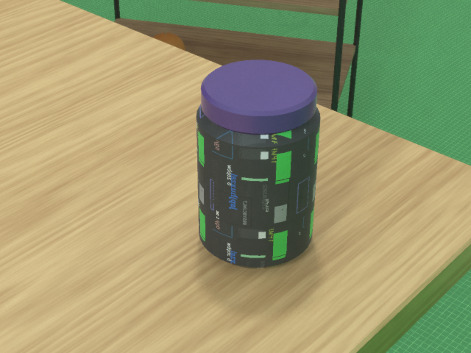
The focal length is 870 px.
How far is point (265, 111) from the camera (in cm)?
47.2
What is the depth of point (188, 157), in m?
0.64
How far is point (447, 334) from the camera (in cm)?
139.4
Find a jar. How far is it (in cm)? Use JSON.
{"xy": [257, 162], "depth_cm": 48.5}
